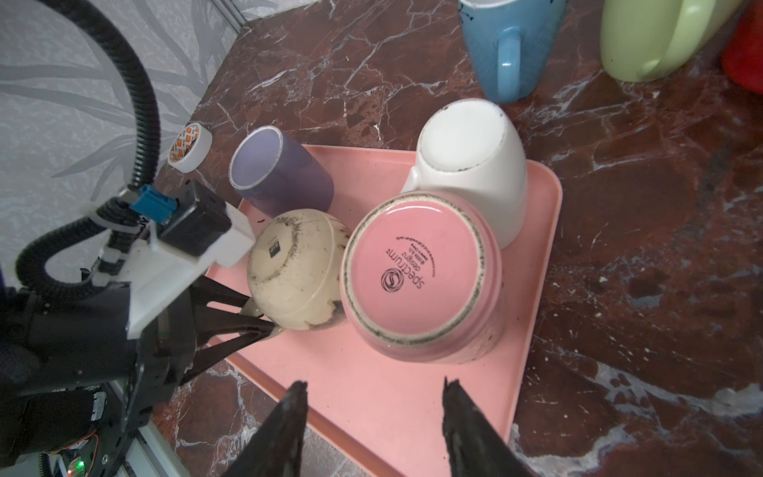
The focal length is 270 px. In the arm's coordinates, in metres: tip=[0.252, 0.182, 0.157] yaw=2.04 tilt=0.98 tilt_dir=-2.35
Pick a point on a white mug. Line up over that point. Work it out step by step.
White mug: at (470, 153)
Going straight down, the gripper lands at: (448, 382)
Offset right in the picture ≈ 0.048 m
Offset up in the picture ≈ 0.116 m
Picture right, in the arm's axes = (cos(yaw), sin(yaw)) = (cos(2.04), sin(2.04)) = (-0.452, 0.892)
Picture up, in the arm's axes = (-sin(yaw), cos(yaw)) = (-0.892, -0.452)
Move = offset right × picture right + offset up × picture up = 0.048 × (-0.452, 0.892) + 0.116 × (-0.892, -0.452) = (-0.125, -0.010) m
Goal = tip + move = (0.252, 0.182) + (-0.125, -0.010) = (0.127, 0.172) m
Distance to move = √((-0.125)² + (-0.010)²) = 0.125 m
Already lined up (within 0.02 m)? 0.125 ≥ 0.02, so no
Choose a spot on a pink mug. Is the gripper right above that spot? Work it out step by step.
Pink mug: at (422, 267)
Going straight down, the gripper lands at: (448, 382)
Offset right in the picture ≈ 0.015 m, ignoring height (the point only appears left of the landing spot because of the viewpoint)
Offset up in the picture ≈ 0.052 m
Picture right, in the arm's axes = (cos(yaw), sin(yaw)) = (cos(2.04), sin(2.04)) = (-0.452, 0.892)
Picture up, in the arm's axes = (-sin(yaw), cos(yaw)) = (-0.892, -0.452)
Move = offset right × picture right + offset up × picture up = 0.015 × (-0.452, 0.892) + 0.052 × (-0.892, -0.452) = (-0.053, -0.010) m
Goal = tip + move = (0.252, 0.182) + (-0.053, -0.010) = (0.199, 0.172) m
Distance to move = √((-0.053)² + (-0.010)²) = 0.054 m
Lined up (within 0.02 m)? 0.054 ≥ 0.02, so no
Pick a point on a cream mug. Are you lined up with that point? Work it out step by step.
Cream mug: at (298, 252)
Going straight down, the gripper lands at: (448, 382)
Offset right in the picture ≈ -0.085 m
Offset up in the picture ≈ 0.086 m
Picture right, in the arm's axes = (cos(yaw), sin(yaw)) = (cos(2.04), sin(2.04)) = (-0.452, 0.892)
Picture up, in the arm's axes = (-sin(yaw), cos(yaw)) = (-0.892, -0.452)
Move = offset right × picture right + offset up × picture up = -0.085 × (-0.452, 0.892) + 0.086 × (-0.892, -0.452) = (-0.038, -0.115) m
Goal = tip + move = (0.252, 0.182) + (-0.038, -0.115) = (0.214, 0.067) m
Distance to move = √((-0.038)² + (-0.115)²) = 0.121 m
Lined up (within 0.02 m)? 0.121 ≥ 0.02, so no
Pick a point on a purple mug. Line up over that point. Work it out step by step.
Purple mug: at (276, 174)
Going straight down, the gripper lands at: (448, 382)
Offset right in the picture ≈ -0.128 m
Offset up in the picture ≈ 0.174 m
Picture right, in the arm's axes = (cos(yaw), sin(yaw)) = (cos(2.04), sin(2.04)) = (-0.452, 0.892)
Picture up, in the arm's axes = (-sin(yaw), cos(yaw)) = (-0.892, -0.452)
Move = offset right × picture right + offset up × picture up = -0.128 × (-0.452, 0.892) + 0.174 × (-0.892, -0.452) = (-0.097, -0.193) m
Goal = tip + move = (0.252, 0.182) + (-0.097, -0.193) = (0.155, -0.011) m
Distance to move = √((-0.097)² + (-0.193)²) = 0.216 m
Already lined up (within 0.02 m)? 0.216 ≥ 0.02, so no
